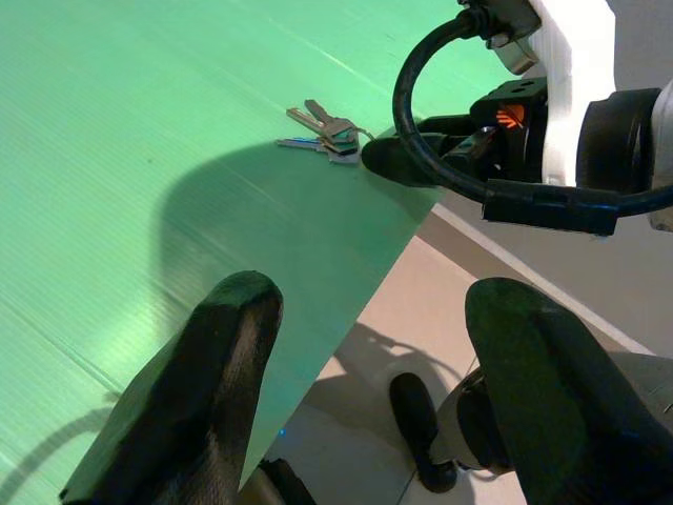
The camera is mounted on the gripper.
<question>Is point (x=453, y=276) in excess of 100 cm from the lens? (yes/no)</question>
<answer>no</answer>
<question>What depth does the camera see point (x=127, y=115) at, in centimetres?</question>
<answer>24.7 cm</answer>
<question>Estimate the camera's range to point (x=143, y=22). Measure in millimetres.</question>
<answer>281 mm</answer>
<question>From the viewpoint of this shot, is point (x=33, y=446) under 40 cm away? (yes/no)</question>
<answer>yes</answer>
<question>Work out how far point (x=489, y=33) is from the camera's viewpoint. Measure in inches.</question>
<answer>5.7 in</answer>
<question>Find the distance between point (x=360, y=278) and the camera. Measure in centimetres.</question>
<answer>23.1 cm</answer>
